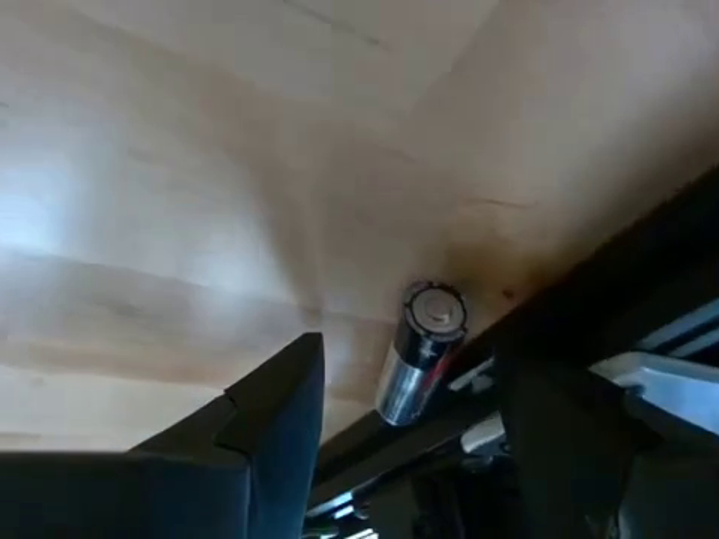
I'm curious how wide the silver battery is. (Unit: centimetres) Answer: Approx. 1.3 cm.
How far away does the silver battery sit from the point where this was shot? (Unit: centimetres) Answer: Approx. 10.6 cm.
